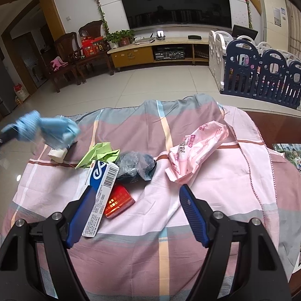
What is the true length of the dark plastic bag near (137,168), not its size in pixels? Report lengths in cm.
6.9 centimeters
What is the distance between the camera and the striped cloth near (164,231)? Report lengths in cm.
19.7 centimeters
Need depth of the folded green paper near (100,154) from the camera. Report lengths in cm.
26.3 centimeters
